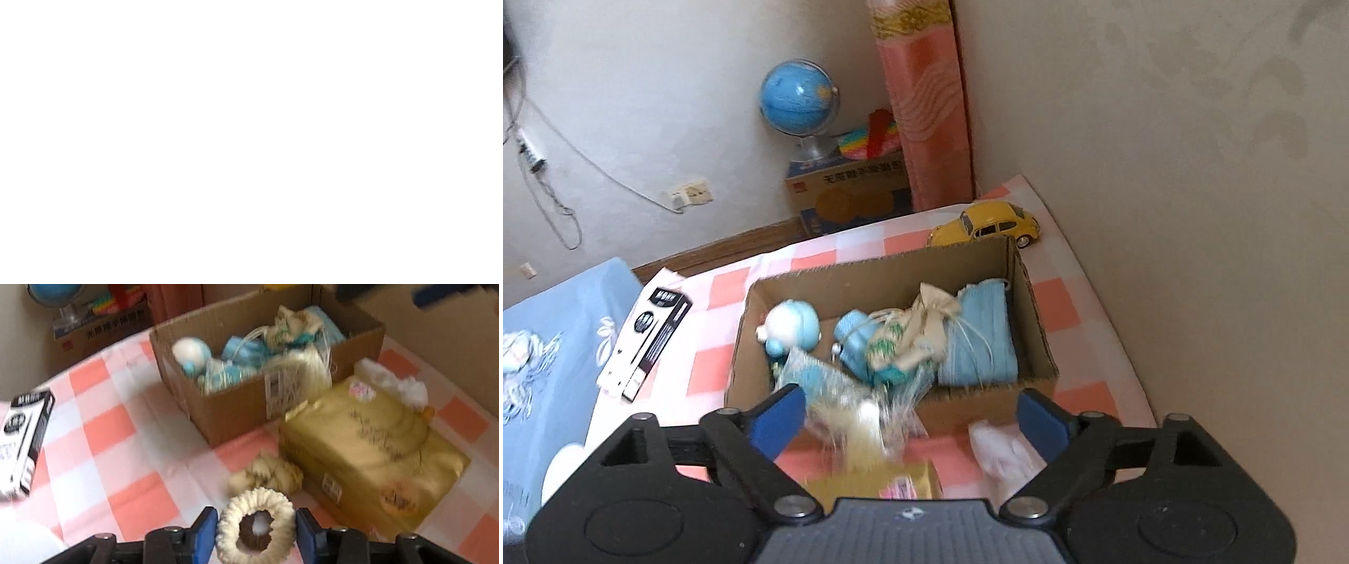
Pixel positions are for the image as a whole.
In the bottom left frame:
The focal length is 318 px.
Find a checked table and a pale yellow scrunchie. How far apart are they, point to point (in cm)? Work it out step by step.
Checked table: pixel (108, 451), depth ≈ 30.4 cm
Pale yellow scrunchie: pixel (267, 475), depth ≈ 25.4 cm
Offset across the image ≈ 16.4 cm
Depth offset = 30.4 − 25.4 = 5.0 cm
Straight-line distance = √(offset across the image² + depth offset²) = √(16.4² + 5.0²) = 17.1 cm
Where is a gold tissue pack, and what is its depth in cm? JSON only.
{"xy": [372, 451], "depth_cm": 21.7}
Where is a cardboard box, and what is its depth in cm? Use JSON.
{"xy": [244, 409], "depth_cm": 28.1}
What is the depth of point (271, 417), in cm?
31.3
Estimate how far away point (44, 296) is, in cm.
74.3
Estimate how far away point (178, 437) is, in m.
0.312
